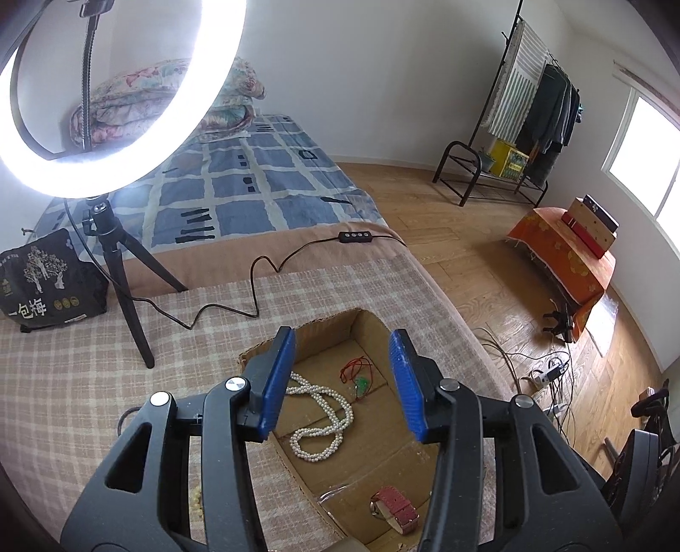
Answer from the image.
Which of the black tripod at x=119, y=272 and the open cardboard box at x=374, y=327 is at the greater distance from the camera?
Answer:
open cardboard box
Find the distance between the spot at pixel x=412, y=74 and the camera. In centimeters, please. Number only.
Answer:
130.5
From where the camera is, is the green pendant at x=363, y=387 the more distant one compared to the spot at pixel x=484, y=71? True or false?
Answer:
false
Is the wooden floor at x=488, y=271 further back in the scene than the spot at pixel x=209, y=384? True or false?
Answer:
true
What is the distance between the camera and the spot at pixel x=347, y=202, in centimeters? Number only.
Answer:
64.9
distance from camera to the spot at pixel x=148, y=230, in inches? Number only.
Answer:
16.9
